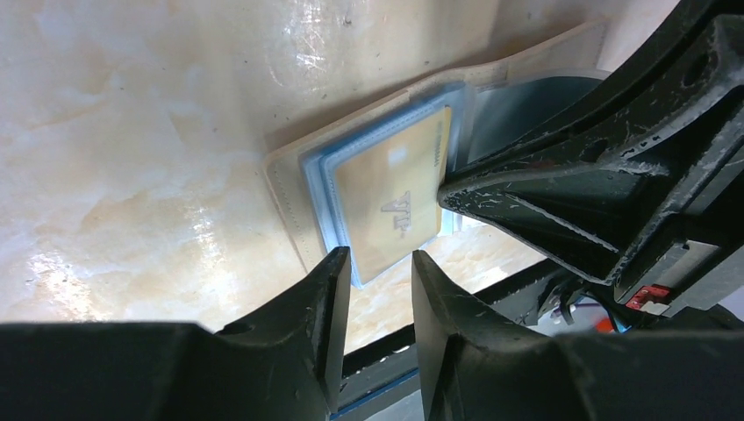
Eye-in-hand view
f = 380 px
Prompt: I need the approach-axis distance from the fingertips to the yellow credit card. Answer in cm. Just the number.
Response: 3.0

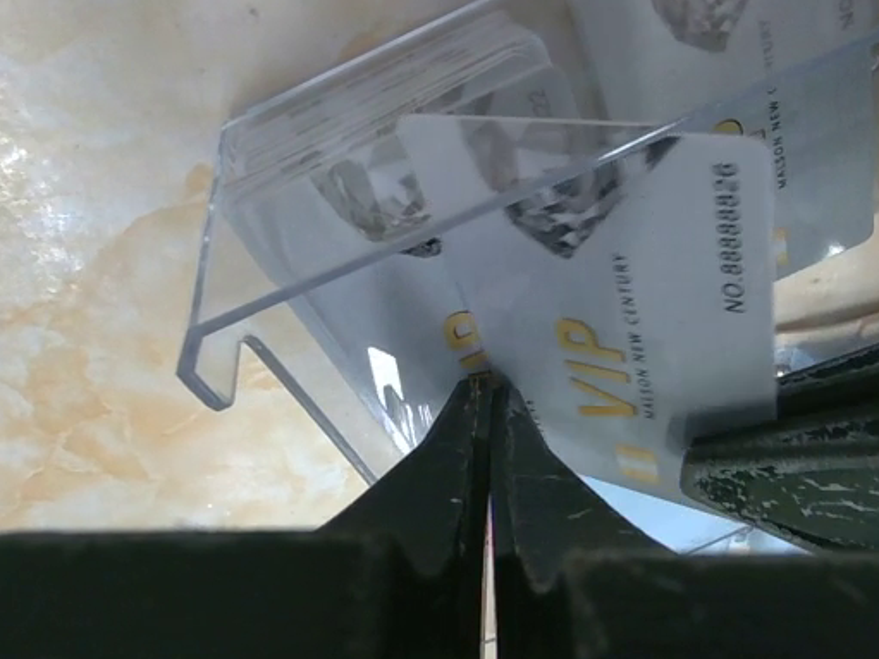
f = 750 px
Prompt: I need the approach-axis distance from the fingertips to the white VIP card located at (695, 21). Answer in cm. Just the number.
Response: 4.5

